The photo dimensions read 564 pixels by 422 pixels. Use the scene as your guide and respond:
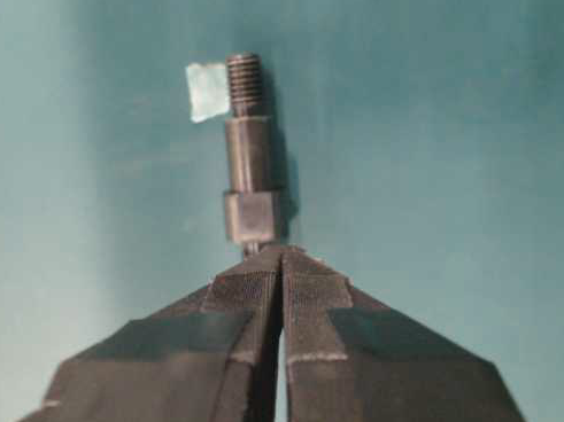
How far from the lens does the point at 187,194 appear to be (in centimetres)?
23.3

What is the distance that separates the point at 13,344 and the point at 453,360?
196 millimetres

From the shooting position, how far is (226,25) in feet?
0.729

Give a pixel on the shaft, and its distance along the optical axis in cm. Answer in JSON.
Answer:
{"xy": [247, 165], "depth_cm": 21.9}

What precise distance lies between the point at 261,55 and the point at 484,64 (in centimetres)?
6.7

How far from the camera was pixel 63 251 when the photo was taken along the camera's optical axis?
0.237m

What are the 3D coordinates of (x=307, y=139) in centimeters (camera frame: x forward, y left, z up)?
(23.0, -0.8, 2.2)

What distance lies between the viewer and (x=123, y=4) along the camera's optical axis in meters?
0.221

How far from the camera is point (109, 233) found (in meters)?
0.235

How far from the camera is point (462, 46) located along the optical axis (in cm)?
22.5

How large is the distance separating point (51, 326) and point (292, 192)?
9.0cm

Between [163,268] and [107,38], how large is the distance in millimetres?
72

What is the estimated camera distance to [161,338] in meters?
0.089

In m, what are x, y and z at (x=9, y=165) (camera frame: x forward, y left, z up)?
(0.230, 0.083, 0.014)

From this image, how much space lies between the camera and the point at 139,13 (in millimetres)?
221
